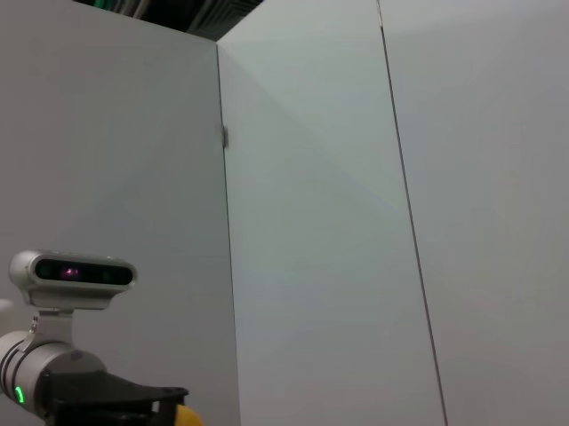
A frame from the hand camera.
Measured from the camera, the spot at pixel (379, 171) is 72.1 centimetres away.
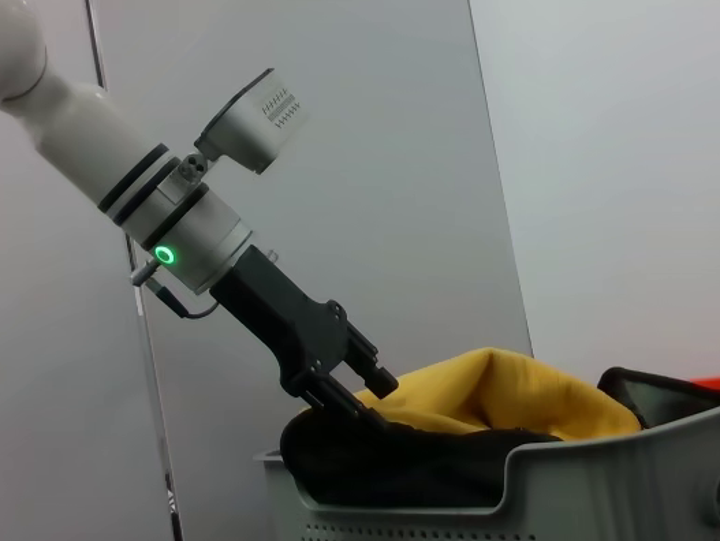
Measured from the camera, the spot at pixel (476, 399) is 60.1 centimetres away.
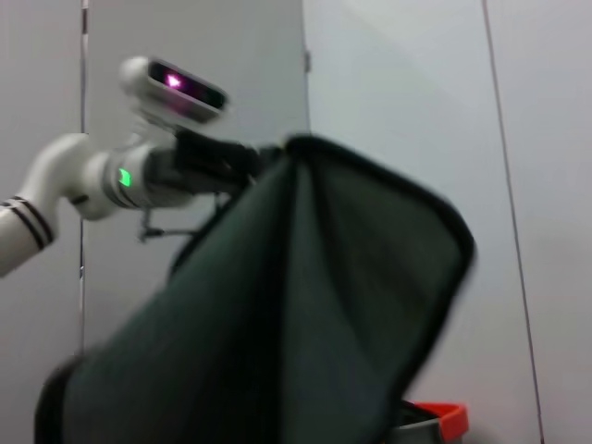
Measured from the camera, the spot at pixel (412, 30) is 86.1 centimetres away.
